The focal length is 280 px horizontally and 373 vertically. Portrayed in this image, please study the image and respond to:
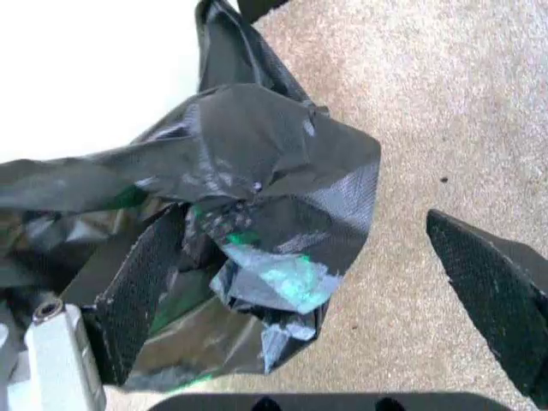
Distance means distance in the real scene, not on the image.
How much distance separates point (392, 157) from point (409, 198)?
0.048 meters

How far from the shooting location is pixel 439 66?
373 mm

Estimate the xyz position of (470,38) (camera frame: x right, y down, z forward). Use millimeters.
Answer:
(264, -167, 362)

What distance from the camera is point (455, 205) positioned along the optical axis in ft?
1.115

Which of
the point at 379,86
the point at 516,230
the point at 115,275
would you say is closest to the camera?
the point at 115,275

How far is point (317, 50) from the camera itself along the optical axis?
45.2 cm

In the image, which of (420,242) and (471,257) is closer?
(471,257)

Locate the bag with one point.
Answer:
(256, 163)

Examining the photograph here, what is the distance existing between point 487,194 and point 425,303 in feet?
0.402

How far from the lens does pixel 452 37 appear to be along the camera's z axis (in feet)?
1.218

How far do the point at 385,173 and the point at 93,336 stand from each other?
1.233ft

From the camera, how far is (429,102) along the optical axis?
372 mm

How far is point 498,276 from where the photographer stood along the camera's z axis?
82 mm

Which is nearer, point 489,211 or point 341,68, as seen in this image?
point 489,211

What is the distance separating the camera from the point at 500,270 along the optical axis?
0.267 ft

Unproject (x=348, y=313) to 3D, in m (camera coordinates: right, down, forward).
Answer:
(0.103, 0.105, 0.364)

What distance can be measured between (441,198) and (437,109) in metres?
0.092

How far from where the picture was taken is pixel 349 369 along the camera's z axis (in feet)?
1.154
